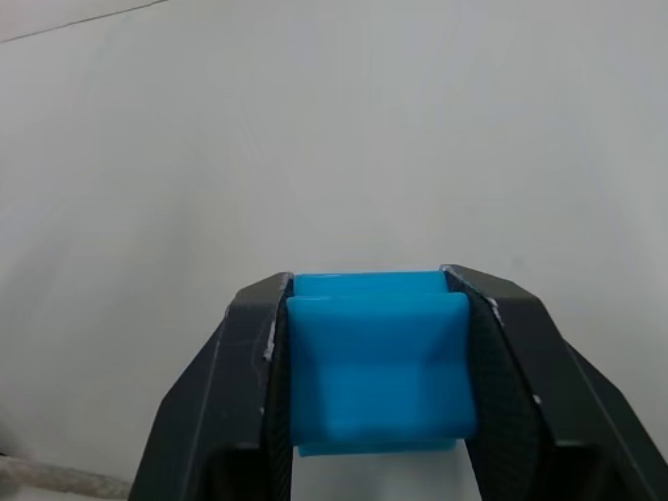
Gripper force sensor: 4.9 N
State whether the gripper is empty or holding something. Holding something
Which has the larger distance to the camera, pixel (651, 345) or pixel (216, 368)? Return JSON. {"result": "pixel (651, 345)"}
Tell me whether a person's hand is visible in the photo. No, there is no person's hand in view.
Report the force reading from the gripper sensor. The gripper force sensor reads 4.9 N.
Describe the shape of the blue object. It is boxy and roughly square from this view.
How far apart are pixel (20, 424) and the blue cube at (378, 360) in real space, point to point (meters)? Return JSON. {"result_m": 0.090}
